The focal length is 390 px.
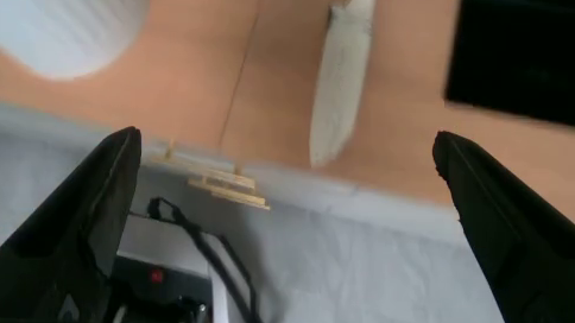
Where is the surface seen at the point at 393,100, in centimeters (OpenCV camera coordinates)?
(9.5, -5.6, 35.6)

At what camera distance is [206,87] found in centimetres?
35.6

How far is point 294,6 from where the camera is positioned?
0.374m

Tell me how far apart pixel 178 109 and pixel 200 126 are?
26 mm

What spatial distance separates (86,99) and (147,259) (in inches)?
24.95

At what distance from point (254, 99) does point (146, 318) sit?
709mm

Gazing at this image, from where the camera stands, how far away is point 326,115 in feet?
1.152

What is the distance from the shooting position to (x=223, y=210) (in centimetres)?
107.6

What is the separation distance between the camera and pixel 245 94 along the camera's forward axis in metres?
0.355

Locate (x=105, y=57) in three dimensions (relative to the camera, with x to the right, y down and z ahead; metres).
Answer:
(-0.174, -0.099, 0.356)

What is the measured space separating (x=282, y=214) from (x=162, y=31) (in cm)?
75.9

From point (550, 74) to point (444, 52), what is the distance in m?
0.095

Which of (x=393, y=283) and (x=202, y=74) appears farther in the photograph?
(x=393, y=283)

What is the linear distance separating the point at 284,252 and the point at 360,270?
20.6 cm

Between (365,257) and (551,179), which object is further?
(365,257)

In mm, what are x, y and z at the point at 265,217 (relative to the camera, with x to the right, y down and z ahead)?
(-62, 154, 1068)

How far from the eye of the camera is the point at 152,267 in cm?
88.8

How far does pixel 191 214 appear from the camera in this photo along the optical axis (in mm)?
1083

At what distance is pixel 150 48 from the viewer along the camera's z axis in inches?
14.35

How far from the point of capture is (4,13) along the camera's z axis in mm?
277

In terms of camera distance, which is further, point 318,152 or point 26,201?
point 26,201
